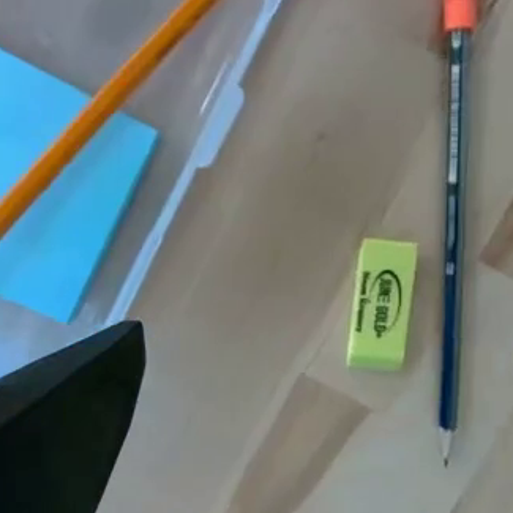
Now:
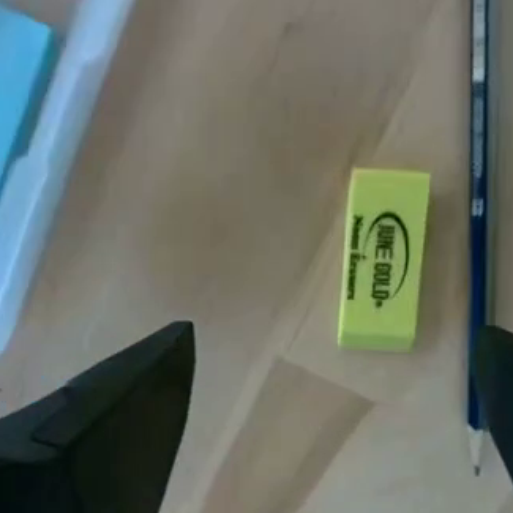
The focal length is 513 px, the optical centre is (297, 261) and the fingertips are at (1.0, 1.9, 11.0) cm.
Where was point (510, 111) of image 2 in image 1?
[473, 203]
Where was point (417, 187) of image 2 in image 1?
[408, 253]
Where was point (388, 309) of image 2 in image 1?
[385, 339]
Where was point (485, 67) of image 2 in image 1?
[457, 173]
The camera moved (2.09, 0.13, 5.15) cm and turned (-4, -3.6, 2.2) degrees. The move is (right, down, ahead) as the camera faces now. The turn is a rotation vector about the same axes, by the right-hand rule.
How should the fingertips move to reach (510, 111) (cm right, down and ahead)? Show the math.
In image 1: (473, 203)
Lens distortion: small
Without the rotation = (473, 203) rotated by (4, 3.6, -2.2) degrees = (509, 157)
Parallax in y = 157 − 111 = 46 px
Pixels from centre = 157 − 261 = -104 px
Depth = (focal length × move down − pixels from centre × move ahead) ÷ parallax = (513 × 0.13 − (-104) × 5.15) ÷ 46 = (66.69 − (-535.6)) ÷ 46 = 602.29 ÷ 46 = 13.1 cm
Right of the camera = (x − centre x) × depth ÷ focal length = (510 − 297) × 13.1 ÷ 513 = 5.4 cm
Down from the camera = (y − centre y) × depth ÷ focal length = (111 − 261) × 13.1 ÷ 513 = -3.8 cm
Offset = (right, down, depth) − fingertips = (5.4, -3.8, 13.1) − (1.0, 1.9, 11.0) = (4.4, -5.7, 2.1) cm
Would closing now pinch that exact spot? no
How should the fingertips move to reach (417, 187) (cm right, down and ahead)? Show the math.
In image 1: (408, 253)
Lens distortion: small
Without the rotation = (408, 253) rotated by (4, 3.6, -2.2) degrees = (442, 212)
Parallax in x = 442 − 417 = 25 px
Pixels from centre = 442 − 297 = 145 px
Depth = (focal length × move right − pixels from centre × move ahead) ÷ parallax = (513 × 2.09 − 145 × 5.15) ÷ 25 = (1072.17 − 746.75) ÷ 25 = 325.42 ÷ 25 = 13.0 cm
Right of the camera = (x − centre x) × depth ÷ focal length = (417 − 297) × 13.0 ÷ 513 = 3.0 cm
Down from the camera = (y − centre y) × depth ÷ focal length = (187 − 261) × 13.0 ÷ 513 = -1.9 cm
Offset = (right, down, depth) − fingertips = (3.0, -1.9, 13.0) − (1.0, 1.9, 11.0) = (2.0, -3.8, 2.0) cm
Would closing now pinch that exact spot? no
